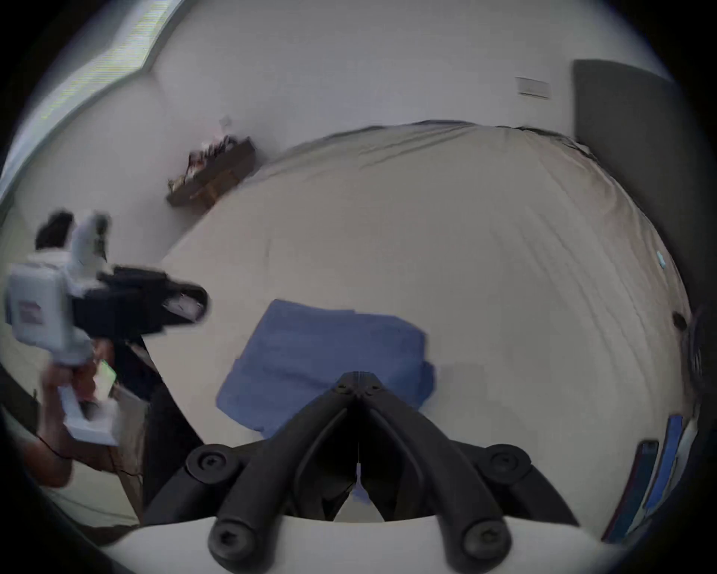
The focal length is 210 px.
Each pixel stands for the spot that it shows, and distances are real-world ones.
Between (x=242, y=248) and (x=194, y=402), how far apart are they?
414 mm

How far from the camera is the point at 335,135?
118.8 centimetres

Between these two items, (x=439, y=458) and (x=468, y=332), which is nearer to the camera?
(x=439, y=458)

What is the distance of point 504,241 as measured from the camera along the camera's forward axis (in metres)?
0.305

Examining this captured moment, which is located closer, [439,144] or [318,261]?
[318,261]

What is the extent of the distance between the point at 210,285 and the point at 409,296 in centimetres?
49.0

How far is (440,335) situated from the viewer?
0.247m

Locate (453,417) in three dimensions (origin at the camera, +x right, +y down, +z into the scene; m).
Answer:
(0.102, 0.139, 0.185)

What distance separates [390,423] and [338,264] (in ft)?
1.072

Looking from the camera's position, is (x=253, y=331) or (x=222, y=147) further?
(x=222, y=147)

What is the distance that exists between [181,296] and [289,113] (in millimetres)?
1611

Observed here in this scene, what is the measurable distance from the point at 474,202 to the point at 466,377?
361 millimetres

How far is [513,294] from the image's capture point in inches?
9.69

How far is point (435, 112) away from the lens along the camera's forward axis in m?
0.872

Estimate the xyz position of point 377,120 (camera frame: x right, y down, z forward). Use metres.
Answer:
(0.118, -1.015, 1.038)

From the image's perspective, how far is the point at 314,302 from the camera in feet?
1.102

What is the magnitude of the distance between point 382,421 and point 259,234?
1.948 feet

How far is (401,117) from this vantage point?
970mm

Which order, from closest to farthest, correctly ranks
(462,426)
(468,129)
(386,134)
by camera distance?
(462,426)
(468,129)
(386,134)

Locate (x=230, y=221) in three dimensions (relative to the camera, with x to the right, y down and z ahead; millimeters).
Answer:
(-501, -261, 716)

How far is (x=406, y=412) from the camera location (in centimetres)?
7.1

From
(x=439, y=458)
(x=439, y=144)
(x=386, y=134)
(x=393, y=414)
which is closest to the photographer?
(x=439, y=458)

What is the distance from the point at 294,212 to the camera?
0.570 meters
